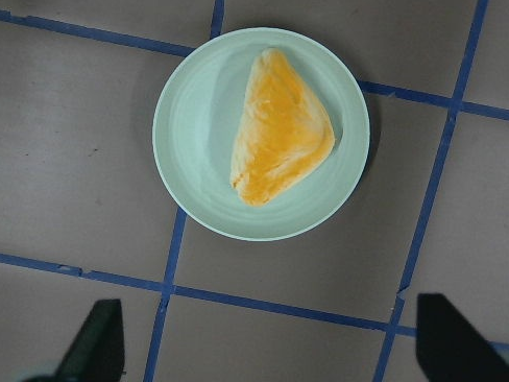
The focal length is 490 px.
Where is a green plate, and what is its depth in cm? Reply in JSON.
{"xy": [199, 108], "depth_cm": 45.6}
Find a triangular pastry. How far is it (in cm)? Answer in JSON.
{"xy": [285, 137], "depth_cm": 41.8}
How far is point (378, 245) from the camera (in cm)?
48.7
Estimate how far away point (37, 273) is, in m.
0.49
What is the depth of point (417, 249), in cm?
48.8
